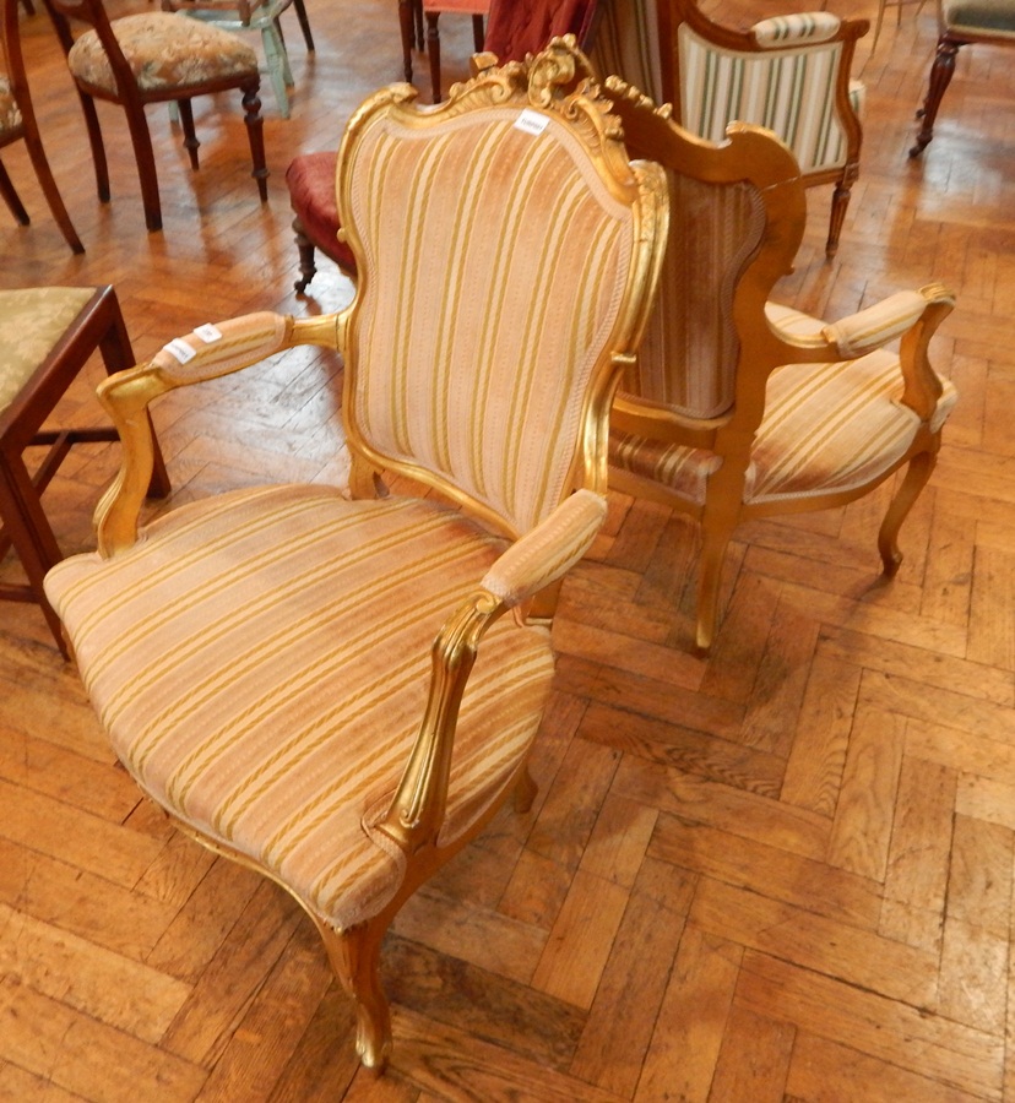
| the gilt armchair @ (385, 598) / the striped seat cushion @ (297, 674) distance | 0.15 m |
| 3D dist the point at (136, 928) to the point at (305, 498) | 0.57 m |
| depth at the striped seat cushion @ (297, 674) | 1.56 m |
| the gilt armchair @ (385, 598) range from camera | 1.64 m |
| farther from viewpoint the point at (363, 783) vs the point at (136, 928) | the point at (136, 928) |
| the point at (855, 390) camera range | 2.01 m |
